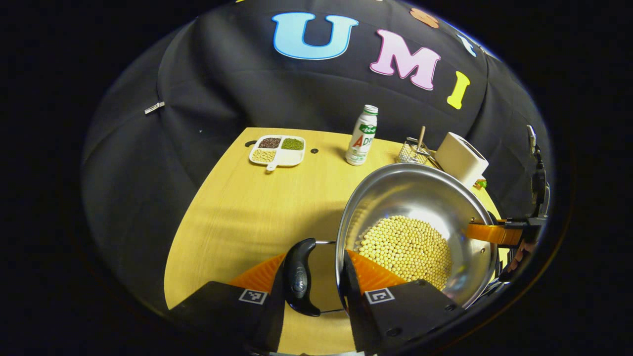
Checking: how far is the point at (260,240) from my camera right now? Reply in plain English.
By my estimate, the point at (260,240) is 26.1cm from the camera.
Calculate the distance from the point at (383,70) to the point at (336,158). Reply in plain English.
From the point at (383,70) to the point at (336,158) it is 48.6cm.
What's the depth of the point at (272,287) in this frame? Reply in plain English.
The estimated depth of the point at (272,287) from the camera is 7.3cm.
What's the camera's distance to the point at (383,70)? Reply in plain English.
The picture puts the point at (383,70) at a depth of 45.6cm.
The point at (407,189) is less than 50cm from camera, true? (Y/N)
Y
